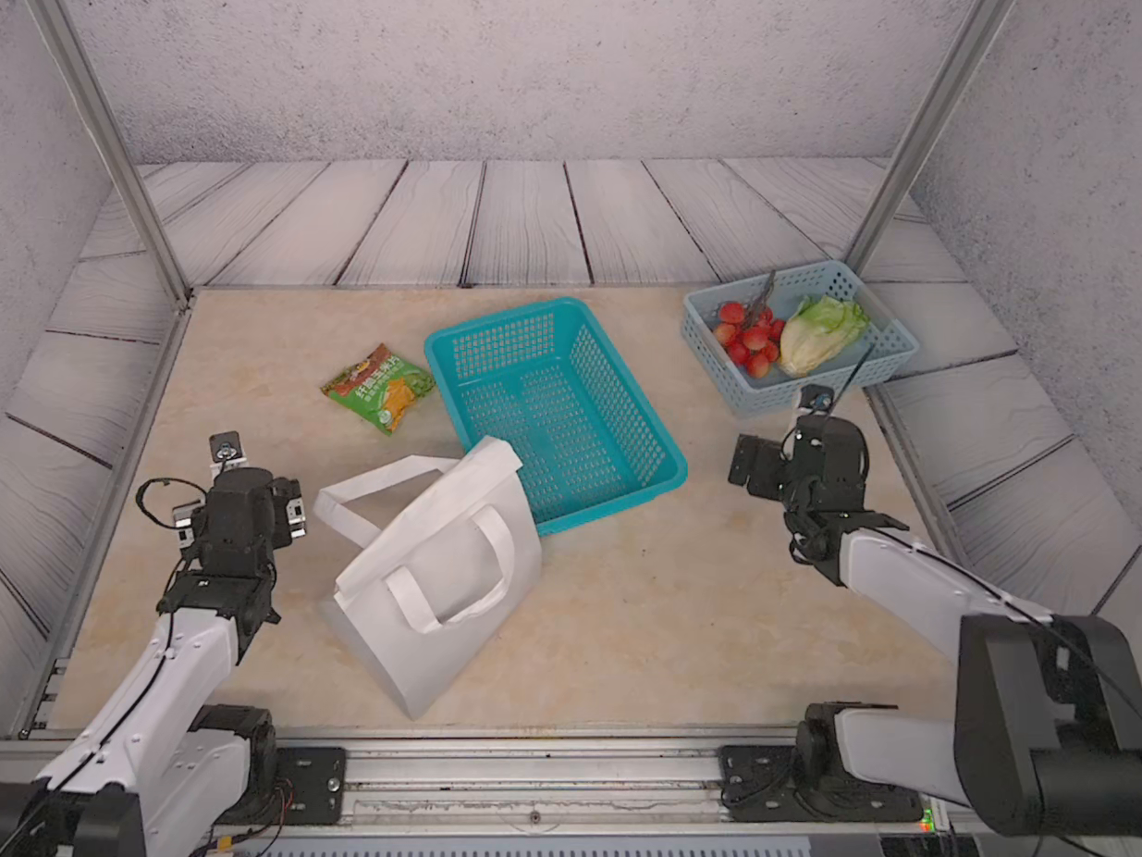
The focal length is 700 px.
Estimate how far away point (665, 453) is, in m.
0.910
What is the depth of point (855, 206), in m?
1.152
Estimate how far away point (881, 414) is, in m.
1.095
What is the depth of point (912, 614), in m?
0.549
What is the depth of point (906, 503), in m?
0.977
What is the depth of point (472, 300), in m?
1.241
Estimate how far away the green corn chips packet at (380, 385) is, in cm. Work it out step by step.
Physical size ≈ 11.0 cm
Opposite edges: (356, 412), (404, 358)
Size in the image = √((404 − 356)² + (412 − 358)²) = 72 px
Depth = focal length × physical size ÷ size in the image = 700 × 11.0 ÷ 72 = 106.9 cm
